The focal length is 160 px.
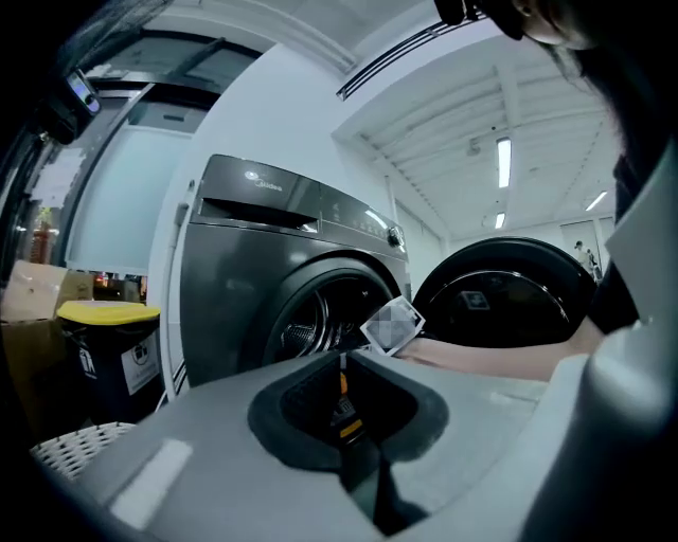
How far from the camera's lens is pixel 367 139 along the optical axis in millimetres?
1795

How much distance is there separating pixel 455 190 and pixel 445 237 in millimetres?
2655

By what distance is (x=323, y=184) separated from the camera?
304 mm

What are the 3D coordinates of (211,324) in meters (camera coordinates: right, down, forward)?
(-0.162, 0.064, 0.161)

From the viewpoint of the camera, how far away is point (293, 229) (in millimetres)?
249

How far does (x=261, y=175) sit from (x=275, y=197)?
1.88 inches

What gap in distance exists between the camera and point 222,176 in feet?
0.610

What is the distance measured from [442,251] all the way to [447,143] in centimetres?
396.0

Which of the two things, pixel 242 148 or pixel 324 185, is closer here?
pixel 324 185

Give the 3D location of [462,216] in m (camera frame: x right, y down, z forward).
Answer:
(3.477, -1.639, 3.811)

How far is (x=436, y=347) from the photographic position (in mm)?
221

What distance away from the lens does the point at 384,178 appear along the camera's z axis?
2.219m

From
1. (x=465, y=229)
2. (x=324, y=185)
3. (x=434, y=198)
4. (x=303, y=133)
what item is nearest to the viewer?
(x=324, y=185)

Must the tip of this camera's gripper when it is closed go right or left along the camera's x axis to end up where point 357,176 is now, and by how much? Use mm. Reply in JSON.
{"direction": "right", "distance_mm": 181}

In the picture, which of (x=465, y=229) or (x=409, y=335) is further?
(x=465, y=229)

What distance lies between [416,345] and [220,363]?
29.0cm

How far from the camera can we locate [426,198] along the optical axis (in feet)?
10.465

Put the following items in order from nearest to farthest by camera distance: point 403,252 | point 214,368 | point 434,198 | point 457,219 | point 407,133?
1. point 214,368
2. point 403,252
3. point 407,133
4. point 434,198
5. point 457,219

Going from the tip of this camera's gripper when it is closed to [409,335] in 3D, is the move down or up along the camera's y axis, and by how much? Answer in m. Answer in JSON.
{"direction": "down", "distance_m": 0.039}

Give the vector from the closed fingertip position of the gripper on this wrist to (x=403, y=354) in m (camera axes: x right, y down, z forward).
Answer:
(0.095, 0.082, 0.130)

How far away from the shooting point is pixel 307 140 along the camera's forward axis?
125.2 cm

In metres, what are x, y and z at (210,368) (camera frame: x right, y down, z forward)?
(-0.166, 0.122, 0.150)

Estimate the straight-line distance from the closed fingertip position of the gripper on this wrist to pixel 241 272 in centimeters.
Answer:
17.4

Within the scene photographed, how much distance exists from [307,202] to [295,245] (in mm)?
87

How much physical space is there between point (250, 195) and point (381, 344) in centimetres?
30.6

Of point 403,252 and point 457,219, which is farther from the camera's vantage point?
point 457,219

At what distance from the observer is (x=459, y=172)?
7.232 ft
